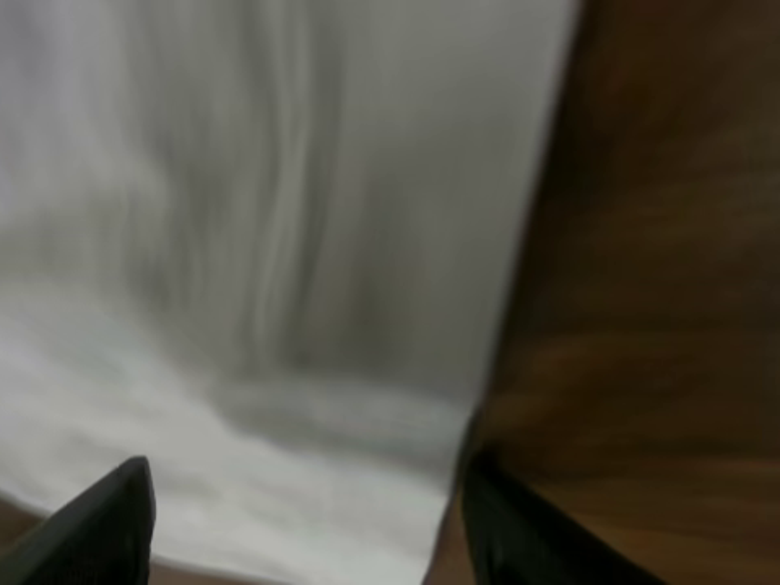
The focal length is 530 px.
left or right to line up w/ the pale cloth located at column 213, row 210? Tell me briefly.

The pale cloth located at column 213, row 210 lies to the gripper's left.

